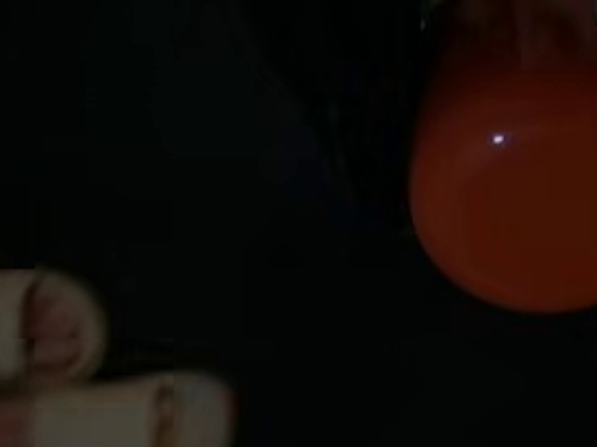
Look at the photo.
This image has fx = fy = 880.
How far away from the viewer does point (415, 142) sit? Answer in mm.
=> Its depth is about 77mm.
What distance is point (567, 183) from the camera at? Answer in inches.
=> It's 2.8in away.
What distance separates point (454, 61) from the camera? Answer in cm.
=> Approximately 7.8cm.
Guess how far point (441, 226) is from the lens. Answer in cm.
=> 7.5cm.
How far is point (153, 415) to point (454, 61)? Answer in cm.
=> My estimate is 65.0cm.
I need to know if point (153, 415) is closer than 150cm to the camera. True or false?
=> true
